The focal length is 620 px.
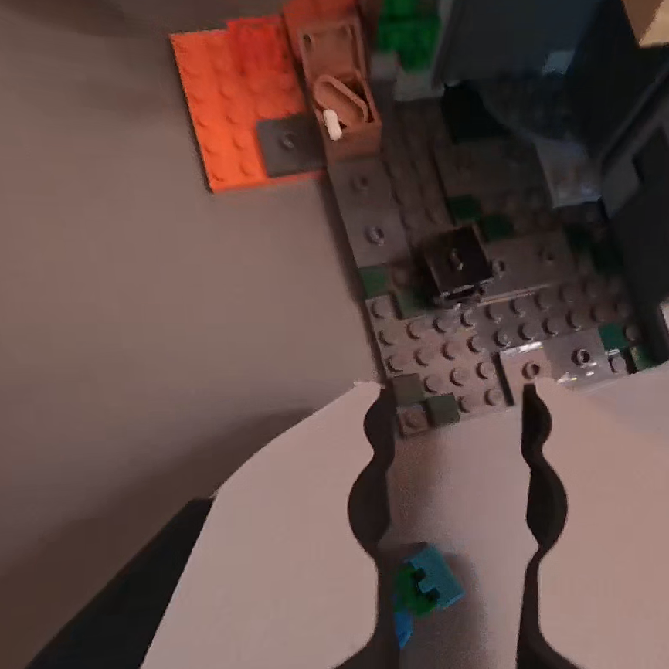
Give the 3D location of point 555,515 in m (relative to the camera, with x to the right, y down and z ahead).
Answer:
(0.035, 0.028, 0.089)

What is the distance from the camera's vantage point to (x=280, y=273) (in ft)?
0.613

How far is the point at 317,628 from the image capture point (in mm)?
71

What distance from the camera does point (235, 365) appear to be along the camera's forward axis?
0.582ft

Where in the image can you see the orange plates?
[242,106]

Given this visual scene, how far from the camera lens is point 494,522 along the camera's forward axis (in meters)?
0.163

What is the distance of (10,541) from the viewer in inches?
6.38

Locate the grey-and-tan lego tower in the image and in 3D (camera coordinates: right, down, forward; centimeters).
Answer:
[639, 10], at (5.7, -5.7, 11.4)

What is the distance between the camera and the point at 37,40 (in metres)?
0.207

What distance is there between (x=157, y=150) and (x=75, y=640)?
15.0cm

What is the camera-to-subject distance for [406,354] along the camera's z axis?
177mm

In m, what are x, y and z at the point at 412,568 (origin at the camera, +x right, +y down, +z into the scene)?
(0.020, 0.059, 0.147)

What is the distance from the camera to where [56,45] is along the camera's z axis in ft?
0.678
